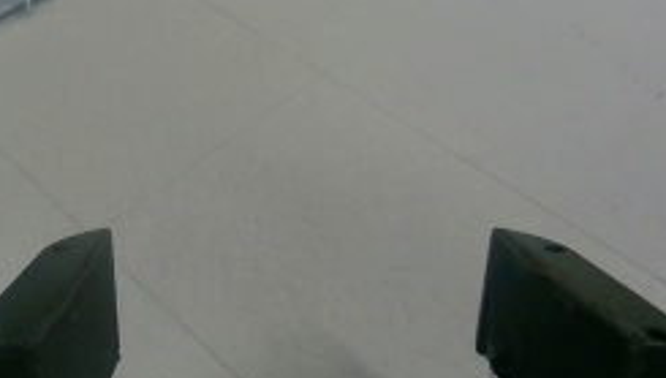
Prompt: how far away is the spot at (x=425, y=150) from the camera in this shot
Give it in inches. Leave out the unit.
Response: 7.0

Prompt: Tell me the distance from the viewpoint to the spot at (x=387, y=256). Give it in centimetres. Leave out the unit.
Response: 15.1

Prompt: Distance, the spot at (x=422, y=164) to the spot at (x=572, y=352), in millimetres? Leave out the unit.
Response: 98

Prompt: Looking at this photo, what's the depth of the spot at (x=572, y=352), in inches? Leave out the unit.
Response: 3.2

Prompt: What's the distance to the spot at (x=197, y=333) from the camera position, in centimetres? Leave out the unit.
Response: 12.8

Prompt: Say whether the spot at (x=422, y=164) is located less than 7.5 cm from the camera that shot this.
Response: no

